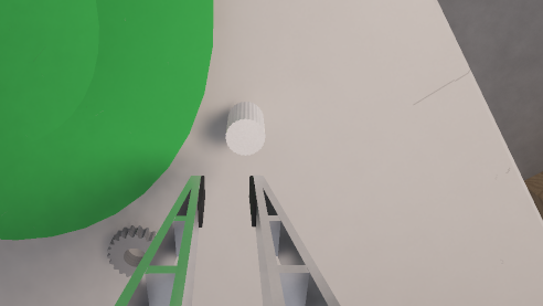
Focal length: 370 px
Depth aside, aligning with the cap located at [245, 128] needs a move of 0.008 meters right and 0.014 meters up.
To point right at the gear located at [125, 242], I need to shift 0.056 meters left and 0.060 meters down.
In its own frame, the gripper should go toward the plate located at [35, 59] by 0.084 meters left and 0.037 meters up.
